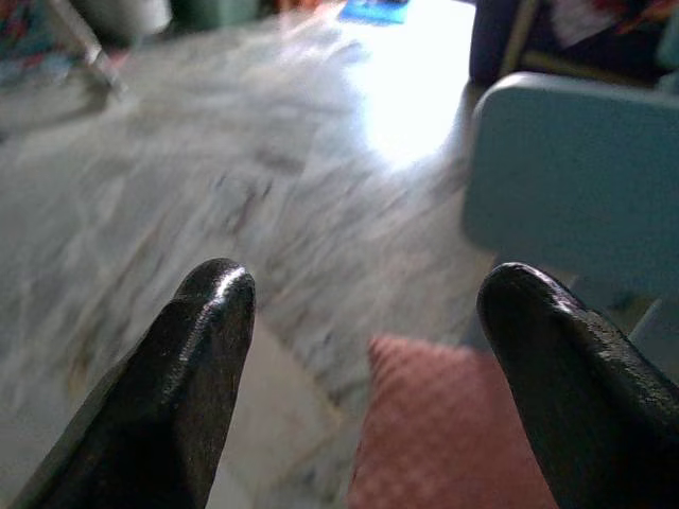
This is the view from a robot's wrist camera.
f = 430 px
The direct distance between the surface at [273, 414] and the surface at [19, 288] works out to 695 mm.
The distance between the lens and the surface at [560, 484] is 73 mm.
Of the surface at [463, 434] and the surface at [160, 265], the lower depth value goes to the surface at [463, 434].
